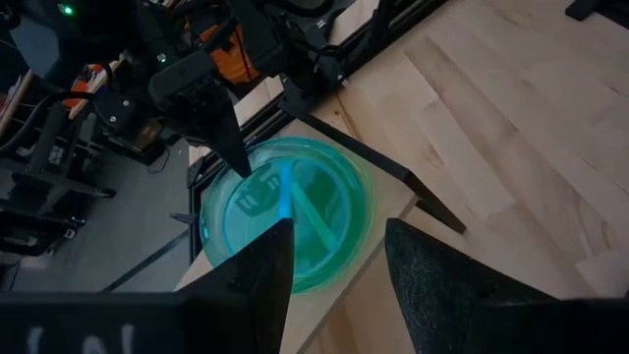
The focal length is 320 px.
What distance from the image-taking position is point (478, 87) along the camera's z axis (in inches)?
17.22

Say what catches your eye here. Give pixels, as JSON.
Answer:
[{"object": "teal plate", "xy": [285, 211]}]

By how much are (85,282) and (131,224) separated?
777 millimetres

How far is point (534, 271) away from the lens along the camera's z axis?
0.32m

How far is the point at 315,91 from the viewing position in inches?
24.10

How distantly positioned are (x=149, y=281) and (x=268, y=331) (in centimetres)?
276.1

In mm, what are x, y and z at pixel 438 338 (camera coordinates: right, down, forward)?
(28, 36, 72)

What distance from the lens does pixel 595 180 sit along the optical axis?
0.32 meters

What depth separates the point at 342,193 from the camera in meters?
0.30

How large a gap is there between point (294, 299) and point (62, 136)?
177.75 inches

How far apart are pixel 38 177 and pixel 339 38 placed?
3679 mm

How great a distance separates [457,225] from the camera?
355 millimetres

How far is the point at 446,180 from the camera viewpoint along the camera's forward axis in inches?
16.20

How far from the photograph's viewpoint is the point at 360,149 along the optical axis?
283 millimetres

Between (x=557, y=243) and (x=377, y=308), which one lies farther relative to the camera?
(x=377, y=308)

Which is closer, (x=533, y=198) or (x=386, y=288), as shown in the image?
(x=533, y=198)

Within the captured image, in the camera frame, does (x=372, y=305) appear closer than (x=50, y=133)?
Yes

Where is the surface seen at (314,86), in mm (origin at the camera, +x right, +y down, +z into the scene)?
(-5, -179, 603)
